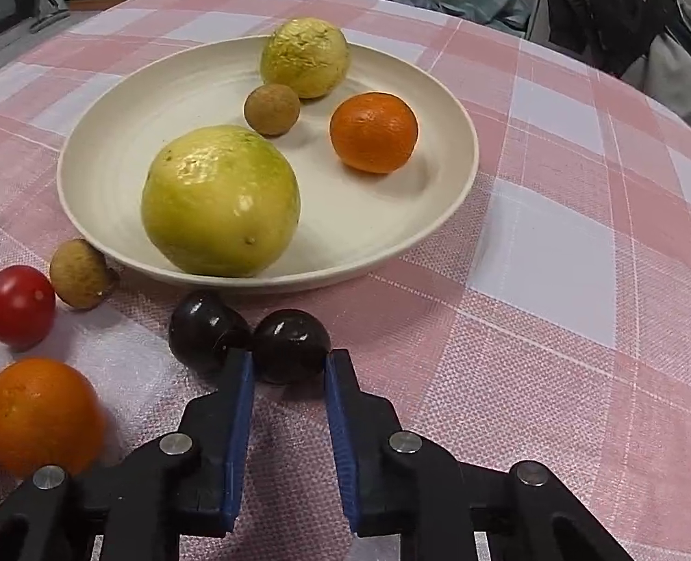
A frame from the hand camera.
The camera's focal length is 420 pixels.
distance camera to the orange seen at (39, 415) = 91 mm.
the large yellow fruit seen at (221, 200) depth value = 121 mm.
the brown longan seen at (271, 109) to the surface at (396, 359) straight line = 132 mm.
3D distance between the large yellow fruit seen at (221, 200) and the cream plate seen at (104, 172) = 108 mm.
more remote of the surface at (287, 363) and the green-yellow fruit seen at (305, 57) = The green-yellow fruit seen at (305, 57).
